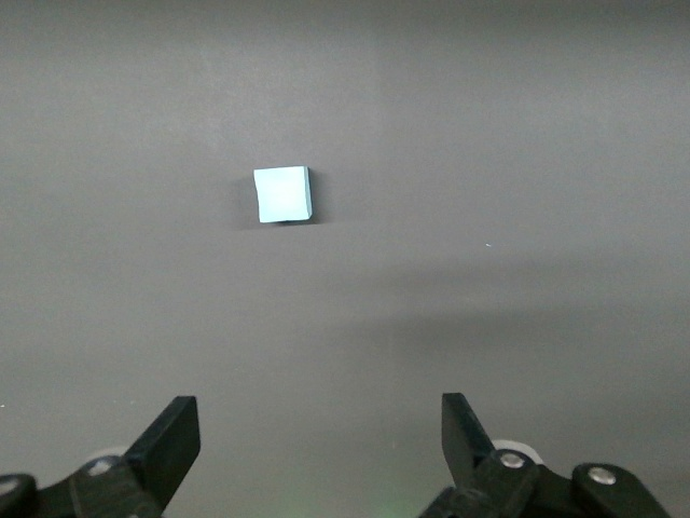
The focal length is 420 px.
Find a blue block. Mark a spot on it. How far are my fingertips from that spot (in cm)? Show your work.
Where the fingertips would meet: at (322, 421), depth: about 16.4 cm
Blue block: at (285, 195), depth: about 48.3 cm
Ahead = object depth - fingertip depth = 48.3 - 16.4 = 31.9 cm
Right of the fingertips: about -6.3 cm
Down from the fingertips: about -14.0 cm
Distance = sqrt(ahead^2 + right^2 + down^2) = sqrt(31.9^2 + (-6.3)^2 + (-14.0)^2) = 35.4 cm
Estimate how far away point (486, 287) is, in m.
0.566
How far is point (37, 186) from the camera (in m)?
0.530
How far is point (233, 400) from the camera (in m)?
0.596
